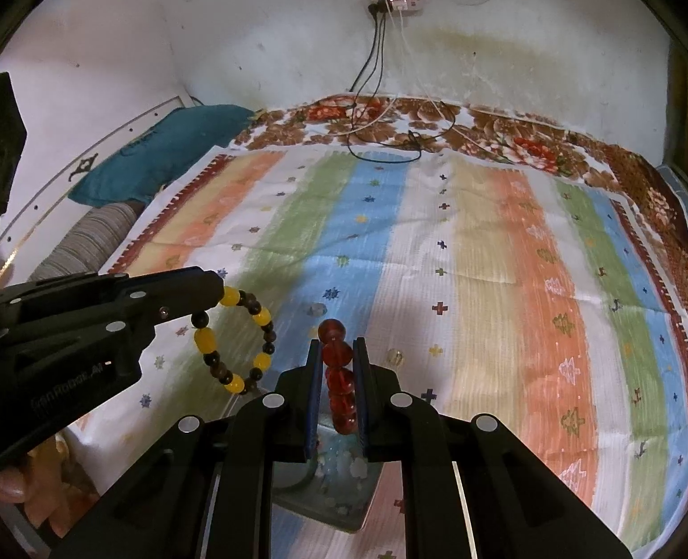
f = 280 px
Q1. Pixel (x=293, y=468) is how far from the camera? Answer in inches. No need to be exact.
A1. 8 inches

Q2. Could you check if pixel (x=228, y=213) is closer to the camera than 40 inches?
A2. Yes

Q3. How long would a straight line from pixel (x=293, y=468) to pixel (x=390, y=174) be? Answer in inches. No need to be exact.
A3. 22 inches

